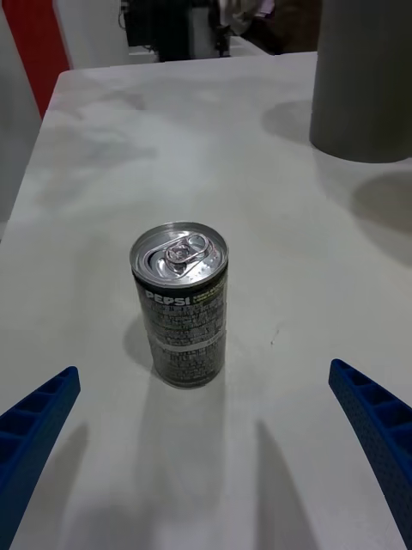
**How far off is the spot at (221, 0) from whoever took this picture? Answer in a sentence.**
The range from the camera to the spot at (221, 0) is 209.5cm.

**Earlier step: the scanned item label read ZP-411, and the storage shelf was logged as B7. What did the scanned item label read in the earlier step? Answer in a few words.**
It read ZP-411

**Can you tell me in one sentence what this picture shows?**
A small, dark Pepsi can stands on a white table between two blue gripper fingers, with a large gray cylindrical object farther back on the right.

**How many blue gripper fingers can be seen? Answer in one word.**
Two

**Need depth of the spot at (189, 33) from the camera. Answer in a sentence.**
Along the camera's viewing axis, the spot at (189, 33) is 206.1cm out.

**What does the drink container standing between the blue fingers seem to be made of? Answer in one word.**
Metal

